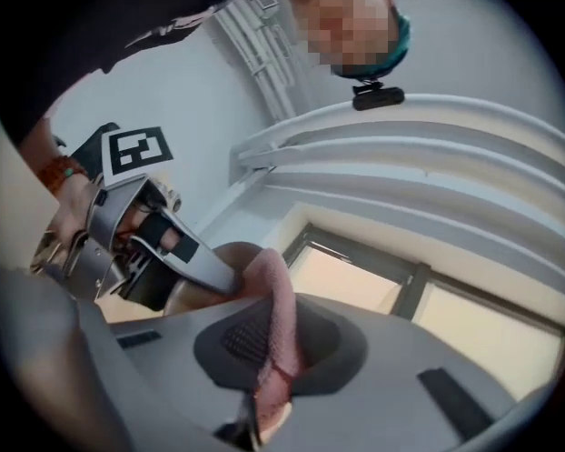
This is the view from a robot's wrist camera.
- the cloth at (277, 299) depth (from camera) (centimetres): 8.9
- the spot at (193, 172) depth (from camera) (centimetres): 133.1
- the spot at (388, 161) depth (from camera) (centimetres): 52.4
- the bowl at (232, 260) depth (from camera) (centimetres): 13.5
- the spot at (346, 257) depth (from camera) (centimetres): 86.4
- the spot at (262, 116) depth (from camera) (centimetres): 162.0
